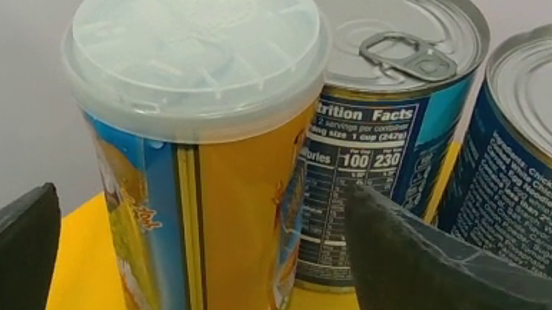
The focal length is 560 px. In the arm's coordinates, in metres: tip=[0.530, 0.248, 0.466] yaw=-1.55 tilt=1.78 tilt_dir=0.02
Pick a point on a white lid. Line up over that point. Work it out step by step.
White lid: at (199, 50)
Going straight down, the gripper lands at: (200, 200)
Offset right in the picture ≈ 0.001 m
Offset up in the picture ≈ 0.005 m
Picture right, in the arm's axes = (cos(yaw), sin(yaw)) = (cos(-1.55), sin(-1.55)) = (0.021, -1.000)
Picture up, in the arm's axes = (-sin(yaw), cos(yaw)) = (1.000, 0.021)
Move = offset right · picture right + offset up · picture up = 0.001 · (0.021, -1.000) + 0.005 · (1.000, 0.021) = (0.005, -0.001) m
New position = tip + move = (0.530, 0.248) + (0.005, -0.001) = (0.535, 0.247) m
Distance to move = √(0.005² + (-0.001)²) = 0.005 m
Lined up before moving (within 0.02 m)? 0.005 < 0.02, so yes
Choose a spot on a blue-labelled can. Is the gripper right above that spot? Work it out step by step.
Blue-labelled can: at (412, 39)
Going straight down, the gripper lands at: (200, 200)
Offset right in the picture ≈ 0.072 m
Offset up in the picture ≈ 0.063 m
Picture right, in the arm's axes = (cos(yaw), sin(yaw)) = (cos(-1.55), sin(-1.55)) = (0.021, -1.000)
Picture up, in the arm's axes = (-sin(yaw), cos(yaw)) = (1.000, 0.021)
Move = offset right · picture right + offset up · picture up = 0.072 · (0.021, -1.000) + 0.063 · (1.000, 0.021) = (0.065, -0.071) m
New position = tip + move = (0.530, 0.248) + (0.065, -0.071) = (0.595, 0.177) m
Distance to move = √(0.065² + (-0.071)²) = 0.096 m
Lined up (within 0.02 m)? 0.096 ≥ 0.02, so no
